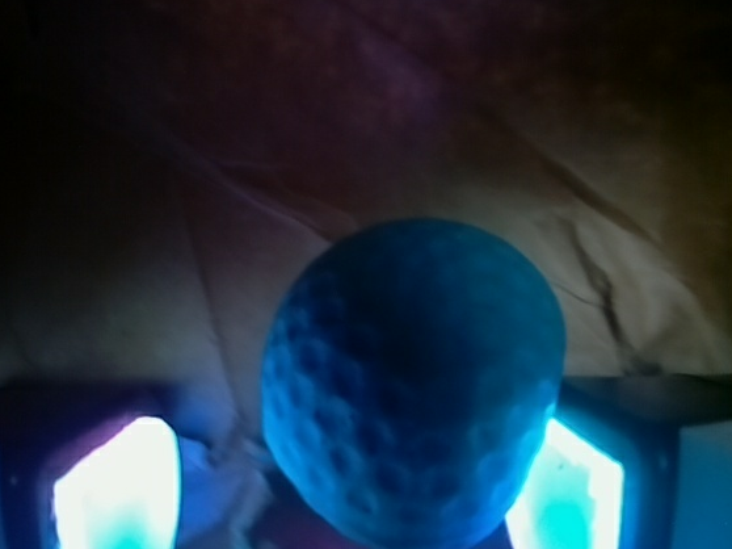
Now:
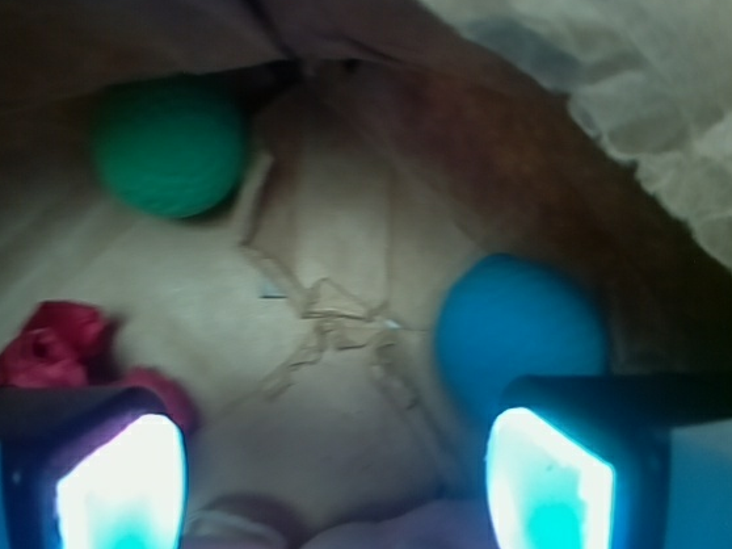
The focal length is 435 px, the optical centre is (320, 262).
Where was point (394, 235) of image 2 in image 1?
[228, 306]
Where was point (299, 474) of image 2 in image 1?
out of view
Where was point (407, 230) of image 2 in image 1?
[248, 290]
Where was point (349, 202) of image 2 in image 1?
[136, 276]
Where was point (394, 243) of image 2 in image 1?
[232, 319]
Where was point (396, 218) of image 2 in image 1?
[225, 276]
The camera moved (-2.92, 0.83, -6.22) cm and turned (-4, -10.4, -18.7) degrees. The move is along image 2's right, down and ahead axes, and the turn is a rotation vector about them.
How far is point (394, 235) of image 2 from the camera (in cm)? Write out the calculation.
Same point in image 1: (228, 306)
Lens distortion: small
With the camera's turn undone = (228, 306) rotated by (4, 10.4, 18.7) degrees = (303, 257)
Parallax in x = 303 - 394 = -91 px
Pixels from centre = 303 - 320 = -17 px
Depth = (focal length * move right - pixels from centre * move ahead) / parallax = (435 * (-2.92) - (-17) * (-6.22)) / (-91) = (-1270.2 - 105.74) / (-91) = -1375.94 / (-91) = 15.1 cm
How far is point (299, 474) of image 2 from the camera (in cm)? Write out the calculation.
Same point in image 1: out of view, so can't triangulate
Depth ≈ 13.6 cm
